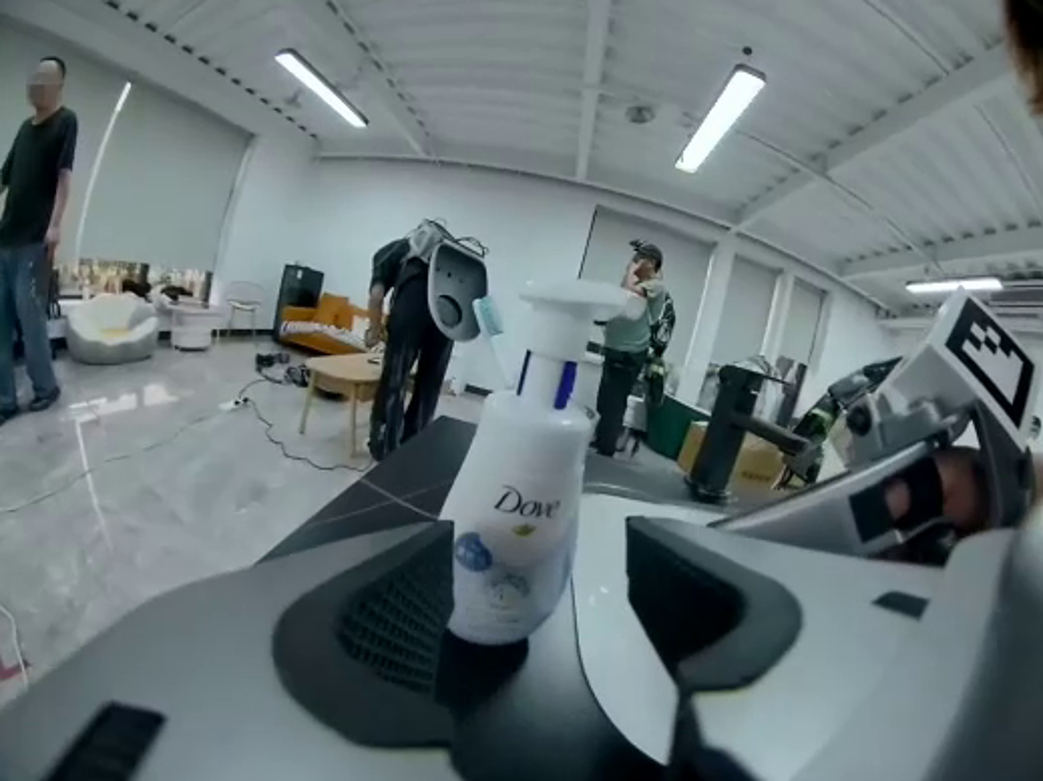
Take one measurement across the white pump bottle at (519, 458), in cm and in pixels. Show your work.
Real size: about 4.4 cm
Opposite edges: (471, 447), (582, 474)
Size in the image = sqrt((582 - 471)^2 + (474 - 447)^2) = 114 px
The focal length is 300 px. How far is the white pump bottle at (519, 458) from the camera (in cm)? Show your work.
Depth = focal length * real size / size in the image = 300 * 4.4 / 114 = 11.6 cm
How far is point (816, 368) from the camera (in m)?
3.282
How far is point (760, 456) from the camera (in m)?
2.208
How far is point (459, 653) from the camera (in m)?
0.118
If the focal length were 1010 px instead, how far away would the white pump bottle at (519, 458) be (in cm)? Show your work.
Depth = focal length * real size / size in the image = 1010 * 4.4 / 114 = 39.0 cm
